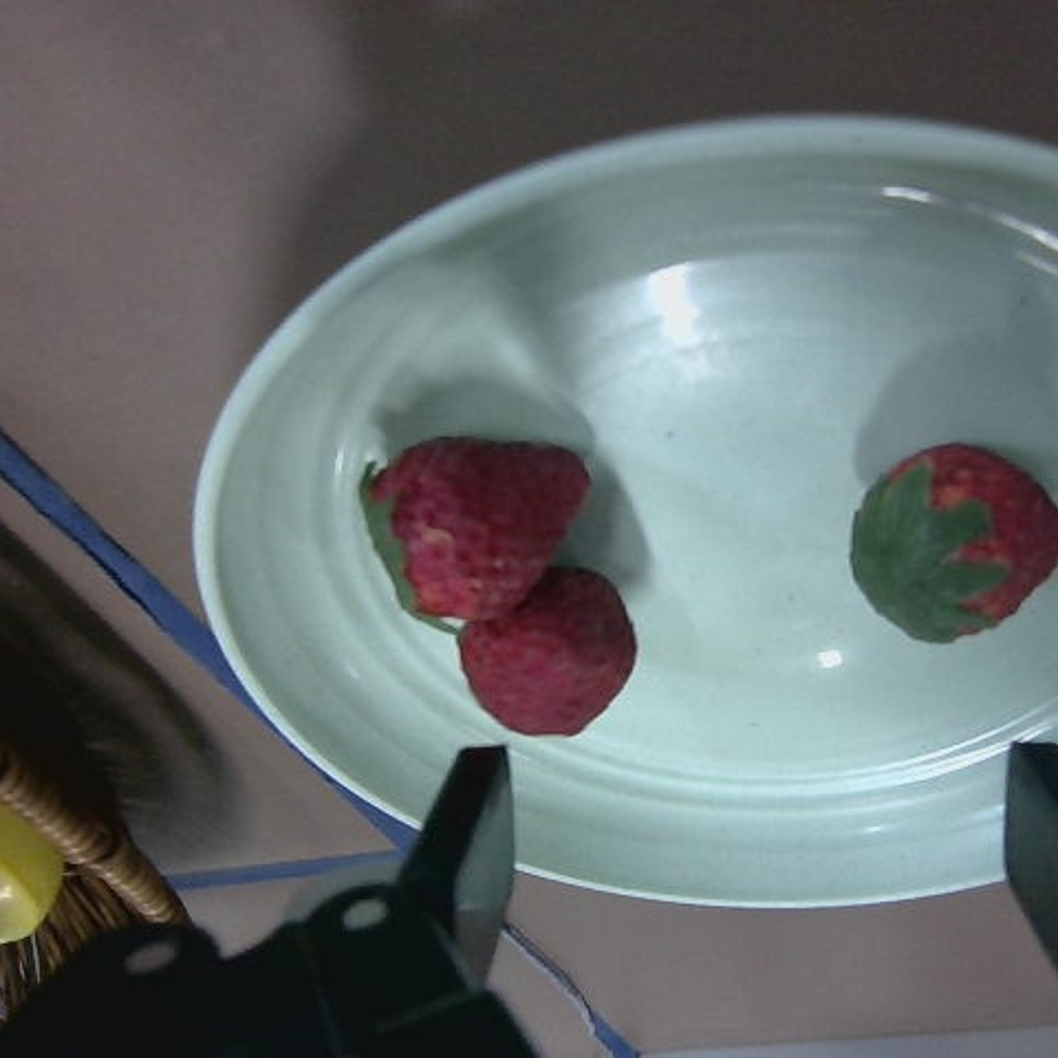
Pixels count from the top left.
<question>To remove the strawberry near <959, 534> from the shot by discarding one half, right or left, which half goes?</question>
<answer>Right.</answer>
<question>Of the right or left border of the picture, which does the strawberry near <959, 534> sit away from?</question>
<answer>Left.</answer>
